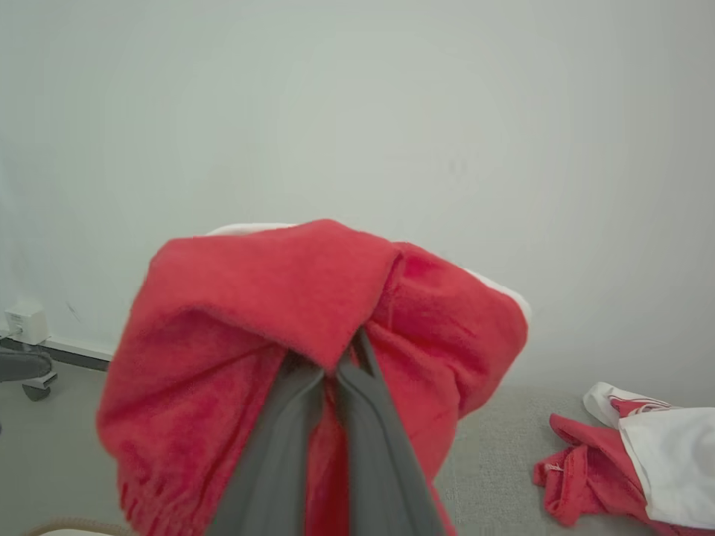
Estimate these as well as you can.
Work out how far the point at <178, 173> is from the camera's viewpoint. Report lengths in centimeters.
72.1 centimeters
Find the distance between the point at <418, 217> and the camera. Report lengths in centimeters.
67.2 centimeters
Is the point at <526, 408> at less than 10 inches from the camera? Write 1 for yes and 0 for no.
0
